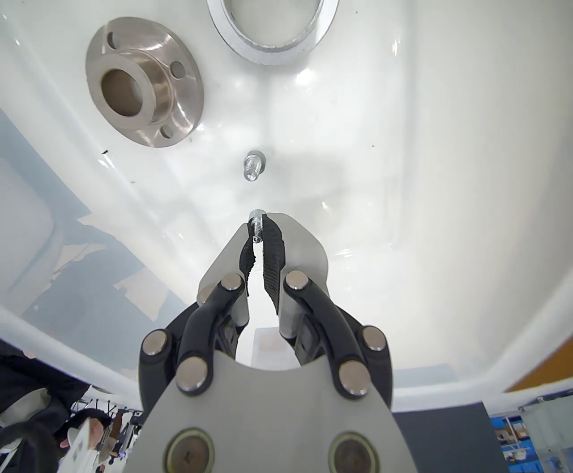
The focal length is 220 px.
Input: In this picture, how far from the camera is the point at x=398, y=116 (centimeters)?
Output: That's 10.7 cm.
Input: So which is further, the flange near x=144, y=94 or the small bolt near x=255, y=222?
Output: That would be the small bolt.
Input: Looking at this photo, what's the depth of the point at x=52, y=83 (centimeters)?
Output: Estimated at 10.4 cm.
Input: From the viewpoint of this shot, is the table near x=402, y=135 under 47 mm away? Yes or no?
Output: No.
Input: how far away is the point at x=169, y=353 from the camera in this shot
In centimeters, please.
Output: Close to 6.7 cm.
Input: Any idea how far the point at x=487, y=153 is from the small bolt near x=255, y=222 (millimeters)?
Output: Somewhere around 143 mm.
